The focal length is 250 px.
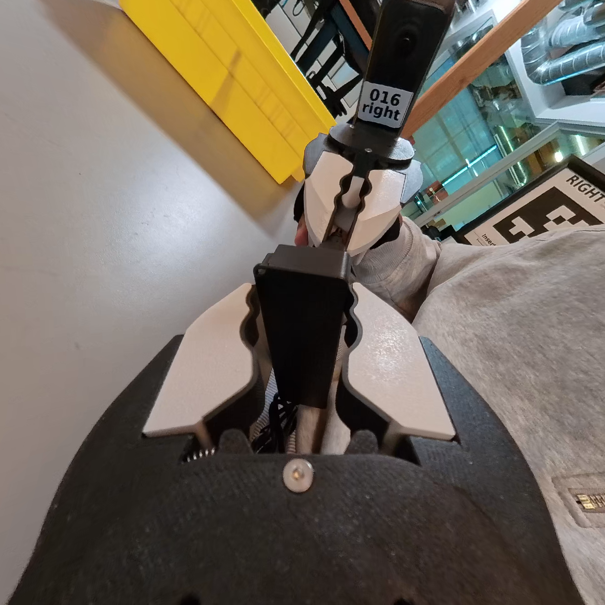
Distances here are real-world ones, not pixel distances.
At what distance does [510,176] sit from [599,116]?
4.368ft

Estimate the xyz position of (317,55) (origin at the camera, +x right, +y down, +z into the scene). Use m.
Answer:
(0.078, -1.309, 1.346)

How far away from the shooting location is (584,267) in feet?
0.78

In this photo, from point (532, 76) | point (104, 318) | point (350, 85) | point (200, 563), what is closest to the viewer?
point (200, 563)

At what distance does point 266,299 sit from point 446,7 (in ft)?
0.66

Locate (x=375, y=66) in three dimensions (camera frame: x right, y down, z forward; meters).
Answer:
(0.053, -0.172, 0.186)

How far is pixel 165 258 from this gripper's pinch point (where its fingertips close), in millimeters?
100

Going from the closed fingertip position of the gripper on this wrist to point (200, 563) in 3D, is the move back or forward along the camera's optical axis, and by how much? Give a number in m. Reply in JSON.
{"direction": "back", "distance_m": 0.105}

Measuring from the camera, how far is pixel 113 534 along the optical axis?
43 mm

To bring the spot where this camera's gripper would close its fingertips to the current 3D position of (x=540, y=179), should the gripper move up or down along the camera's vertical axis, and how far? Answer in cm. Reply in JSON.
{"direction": "up", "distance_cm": 31.9}

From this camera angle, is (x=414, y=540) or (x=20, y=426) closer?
(x=414, y=540)

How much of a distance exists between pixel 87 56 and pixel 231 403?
0.33m

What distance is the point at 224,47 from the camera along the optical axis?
11.81 inches

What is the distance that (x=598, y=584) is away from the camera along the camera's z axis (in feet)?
0.41

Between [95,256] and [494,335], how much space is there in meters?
0.32

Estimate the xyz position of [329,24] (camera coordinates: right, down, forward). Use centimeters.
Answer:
(13.2, -138.0, 126.1)

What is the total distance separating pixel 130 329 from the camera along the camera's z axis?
0.14 m

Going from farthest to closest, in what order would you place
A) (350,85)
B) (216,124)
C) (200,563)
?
(350,85) → (216,124) → (200,563)

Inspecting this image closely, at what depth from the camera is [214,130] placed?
0.33m

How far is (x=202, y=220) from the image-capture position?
0.22m

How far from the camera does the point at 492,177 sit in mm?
3322

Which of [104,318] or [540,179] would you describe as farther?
[540,179]

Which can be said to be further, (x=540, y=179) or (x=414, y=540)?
(x=540, y=179)

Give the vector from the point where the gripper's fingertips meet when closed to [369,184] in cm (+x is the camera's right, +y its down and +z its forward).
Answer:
(4.9, -7.5, 3.5)

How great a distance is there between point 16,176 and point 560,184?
980 mm

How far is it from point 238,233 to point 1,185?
6.06 inches

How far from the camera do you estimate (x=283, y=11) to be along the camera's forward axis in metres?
3.86
